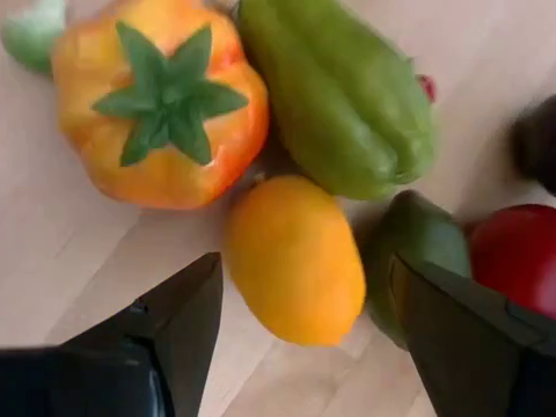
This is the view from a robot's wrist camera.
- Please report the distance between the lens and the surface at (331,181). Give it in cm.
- approx. 16 cm
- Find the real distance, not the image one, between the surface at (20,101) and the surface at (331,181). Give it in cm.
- approx. 14 cm
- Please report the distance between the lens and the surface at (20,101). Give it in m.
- approx. 0.16 m
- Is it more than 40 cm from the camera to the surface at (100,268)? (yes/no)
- no
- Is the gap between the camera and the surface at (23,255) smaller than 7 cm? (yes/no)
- no
